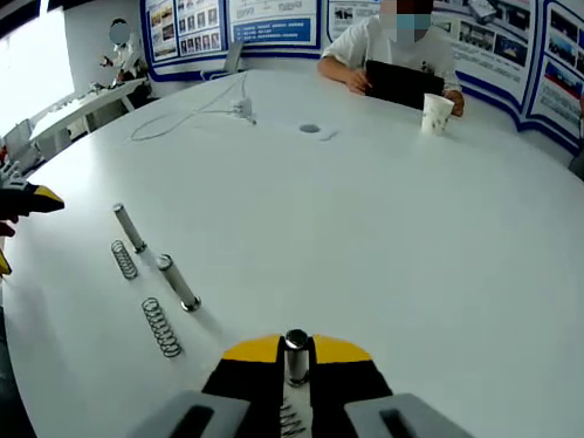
Q1. Tell me how far into the scene pixel column 255, row 261 sits, measured from the camera. Report lengths in inches. Return JSON.
A1. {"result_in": 9}

Q2. Distance of pixel column 444, row 383 from the lens, in inches? Return JSON.
A2. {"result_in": 5}

Q3. quick check: pixel column 141, row 91 or pixel column 126, row 182 closer to cam? Return JSON.
A3. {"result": "pixel column 126, row 182"}

Q4. Which object, pixel column 220, row 276 or pixel column 492, row 179, has more distance to the camera? Return JSON.
A4. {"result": "pixel column 492, row 179"}

Q5. Distance of pixel column 445, row 138 from the lens, in inches? Return JSON.
A5. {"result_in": 18}

